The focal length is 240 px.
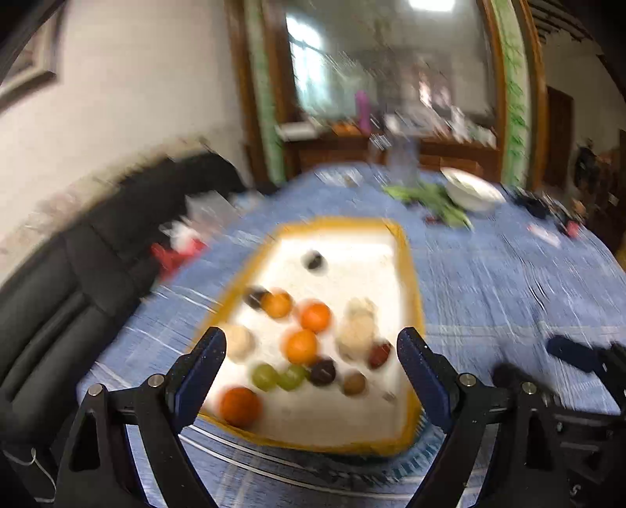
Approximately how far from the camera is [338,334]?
0.668ft

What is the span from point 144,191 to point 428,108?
1396mm

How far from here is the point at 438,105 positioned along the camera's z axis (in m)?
0.964

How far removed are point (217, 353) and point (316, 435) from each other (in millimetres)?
117

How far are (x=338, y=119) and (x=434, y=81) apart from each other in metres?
0.639

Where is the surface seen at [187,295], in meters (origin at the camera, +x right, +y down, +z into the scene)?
(-0.166, 0.043, 0.290)

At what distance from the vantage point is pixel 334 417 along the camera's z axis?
16.0 centimetres

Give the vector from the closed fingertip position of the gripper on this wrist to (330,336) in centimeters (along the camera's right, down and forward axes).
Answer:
(1.9, 3.9, 10.2)

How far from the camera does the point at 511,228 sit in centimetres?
36.1

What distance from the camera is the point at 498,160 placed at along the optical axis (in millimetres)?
848

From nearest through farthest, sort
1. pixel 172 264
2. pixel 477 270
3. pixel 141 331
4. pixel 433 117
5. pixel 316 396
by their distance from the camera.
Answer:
pixel 316 396, pixel 141 331, pixel 477 270, pixel 172 264, pixel 433 117

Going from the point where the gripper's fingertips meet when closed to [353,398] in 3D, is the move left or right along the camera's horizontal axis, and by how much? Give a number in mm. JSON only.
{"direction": "right", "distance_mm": 34}

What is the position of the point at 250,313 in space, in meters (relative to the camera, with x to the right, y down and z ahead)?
(-0.071, 0.058, 0.269)

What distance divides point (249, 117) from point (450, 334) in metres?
1.578

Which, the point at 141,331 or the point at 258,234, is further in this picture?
the point at 258,234

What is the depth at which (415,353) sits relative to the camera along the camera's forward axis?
8.8 cm

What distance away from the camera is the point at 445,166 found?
988 mm

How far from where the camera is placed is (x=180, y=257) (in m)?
0.680

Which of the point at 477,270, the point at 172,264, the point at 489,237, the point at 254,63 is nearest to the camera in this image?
the point at 477,270

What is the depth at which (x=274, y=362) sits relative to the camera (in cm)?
21.3

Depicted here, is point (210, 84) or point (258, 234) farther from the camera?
point (210, 84)

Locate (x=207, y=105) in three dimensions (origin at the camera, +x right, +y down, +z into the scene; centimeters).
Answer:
(-69.0, -104.0, 122.5)

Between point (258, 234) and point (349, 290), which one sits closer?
point (349, 290)

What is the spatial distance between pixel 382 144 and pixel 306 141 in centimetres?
86.1

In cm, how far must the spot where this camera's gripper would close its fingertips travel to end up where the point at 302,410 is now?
9.4

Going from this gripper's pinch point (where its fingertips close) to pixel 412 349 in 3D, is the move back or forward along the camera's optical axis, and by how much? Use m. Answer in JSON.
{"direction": "back", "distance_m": 0.039}

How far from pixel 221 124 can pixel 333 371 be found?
172.0cm
